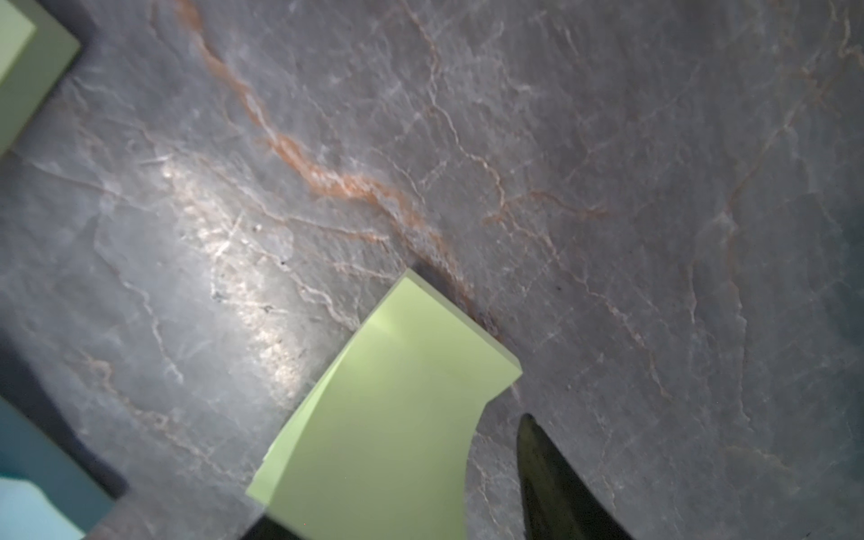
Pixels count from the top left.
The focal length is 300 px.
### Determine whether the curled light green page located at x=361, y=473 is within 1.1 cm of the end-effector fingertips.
nope

